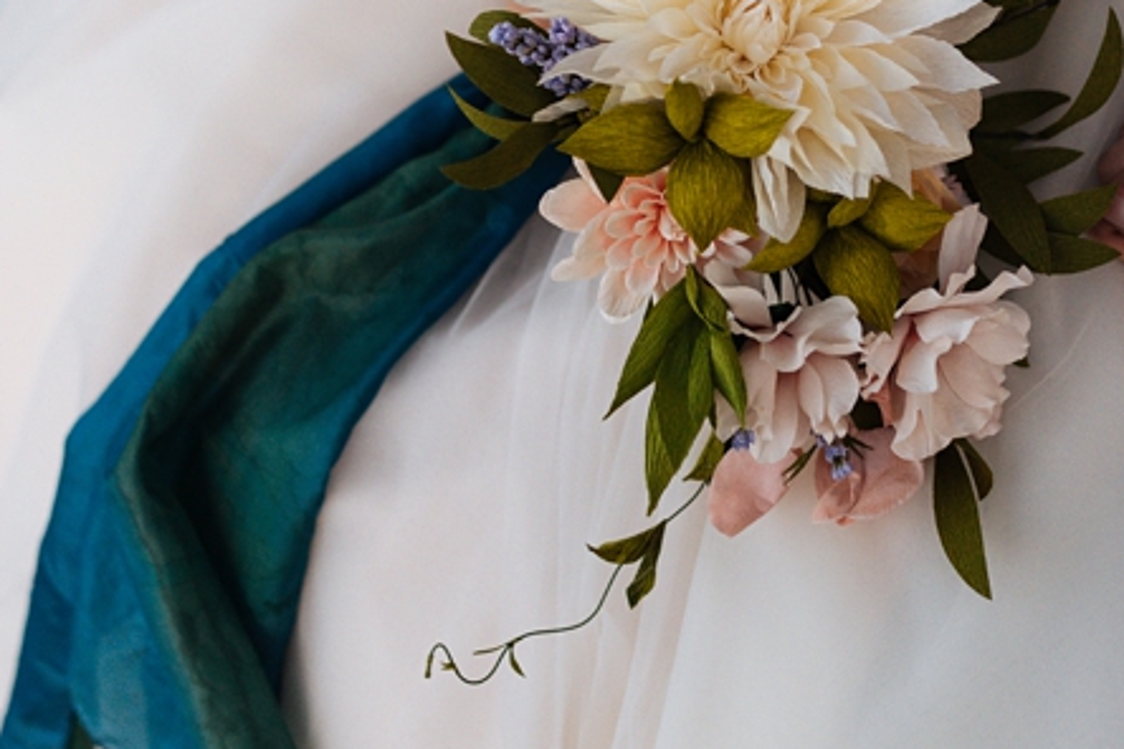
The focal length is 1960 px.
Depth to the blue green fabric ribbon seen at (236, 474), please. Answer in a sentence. In this image, the depth of the blue green fabric ribbon seen at (236, 474) is roughly 87.5 centimeters.
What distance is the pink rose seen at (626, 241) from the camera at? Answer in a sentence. The pink rose seen at (626, 241) is at a depth of 71.0 centimeters.
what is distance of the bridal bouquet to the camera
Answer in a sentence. Seen from the camera, the bridal bouquet lies at a depth of 66.6 centimeters.
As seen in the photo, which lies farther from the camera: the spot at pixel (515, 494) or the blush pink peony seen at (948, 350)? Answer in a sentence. When the spot at pixel (515, 494) and the blush pink peony seen at (948, 350) are compared by camera distance, the farther is the spot at pixel (515, 494).
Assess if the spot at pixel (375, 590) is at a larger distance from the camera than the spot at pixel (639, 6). yes
